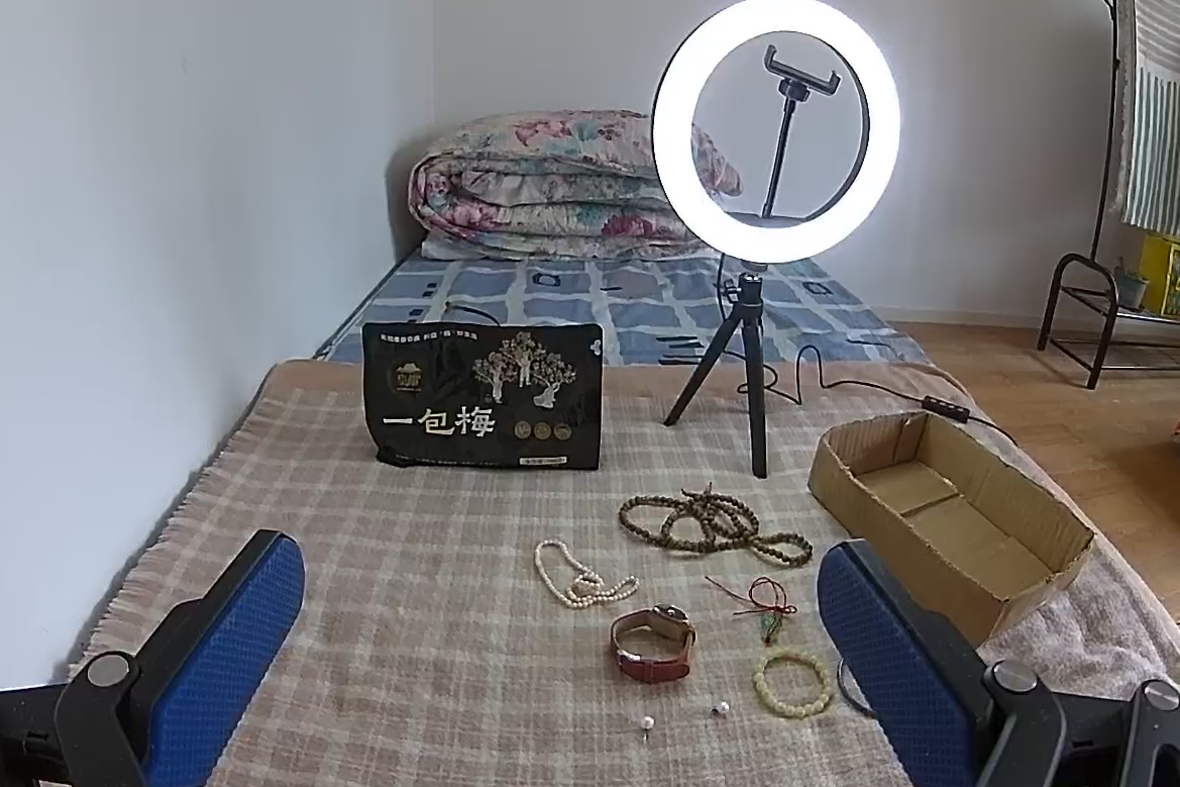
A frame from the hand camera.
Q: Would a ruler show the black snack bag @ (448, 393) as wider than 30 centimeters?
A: No
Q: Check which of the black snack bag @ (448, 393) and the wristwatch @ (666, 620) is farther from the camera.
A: The black snack bag
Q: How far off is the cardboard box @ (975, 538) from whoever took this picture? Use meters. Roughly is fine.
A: About 0.47 meters
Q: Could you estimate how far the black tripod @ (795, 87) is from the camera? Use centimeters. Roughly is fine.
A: About 48 centimeters
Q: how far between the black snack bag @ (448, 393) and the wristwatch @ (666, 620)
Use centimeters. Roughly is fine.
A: About 31 centimeters
